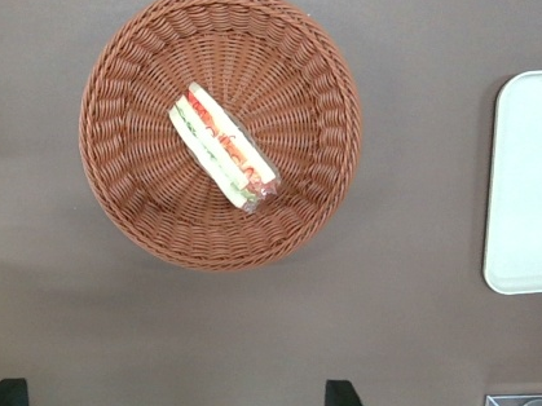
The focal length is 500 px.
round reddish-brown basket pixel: (124, 194)
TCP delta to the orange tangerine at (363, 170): No orange tangerine visible
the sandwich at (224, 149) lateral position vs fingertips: Right 20 mm
